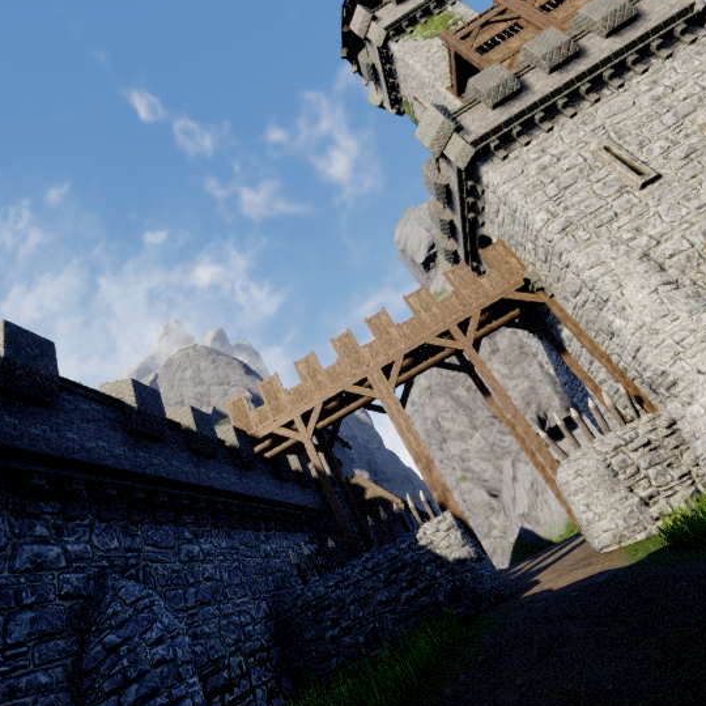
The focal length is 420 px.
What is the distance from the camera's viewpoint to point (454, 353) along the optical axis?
68.2 feet

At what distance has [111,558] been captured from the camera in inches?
388

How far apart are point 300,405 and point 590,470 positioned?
11.5 m

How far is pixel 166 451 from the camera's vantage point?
44.2 feet

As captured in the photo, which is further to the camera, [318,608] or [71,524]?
[318,608]

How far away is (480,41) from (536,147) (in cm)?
813

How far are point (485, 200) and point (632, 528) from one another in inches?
534

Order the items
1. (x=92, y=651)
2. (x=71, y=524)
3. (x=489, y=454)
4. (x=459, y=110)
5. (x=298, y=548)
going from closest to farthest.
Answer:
1. (x=92, y=651)
2. (x=71, y=524)
3. (x=459, y=110)
4. (x=298, y=548)
5. (x=489, y=454)

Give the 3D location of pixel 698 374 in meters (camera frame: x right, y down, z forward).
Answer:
(9.68, 0.64, 12.17)

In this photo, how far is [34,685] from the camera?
6.94 metres

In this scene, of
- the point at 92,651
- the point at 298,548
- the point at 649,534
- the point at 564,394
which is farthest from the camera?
the point at 564,394

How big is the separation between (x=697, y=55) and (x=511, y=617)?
20.9 meters

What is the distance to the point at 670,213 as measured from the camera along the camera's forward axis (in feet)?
47.5

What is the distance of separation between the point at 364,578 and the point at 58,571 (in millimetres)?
9655

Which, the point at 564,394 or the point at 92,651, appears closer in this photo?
the point at 92,651

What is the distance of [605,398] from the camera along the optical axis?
592 inches

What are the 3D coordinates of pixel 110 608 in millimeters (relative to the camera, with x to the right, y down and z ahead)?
(-5186, 5467, 8543)

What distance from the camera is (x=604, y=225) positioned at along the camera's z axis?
1496 centimetres

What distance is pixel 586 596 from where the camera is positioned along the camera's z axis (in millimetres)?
9287

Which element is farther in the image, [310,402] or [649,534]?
[310,402]

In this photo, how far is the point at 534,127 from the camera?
17.6m

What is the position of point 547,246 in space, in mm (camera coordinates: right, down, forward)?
(7156, -3909, 15973)

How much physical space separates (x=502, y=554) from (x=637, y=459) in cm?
4699
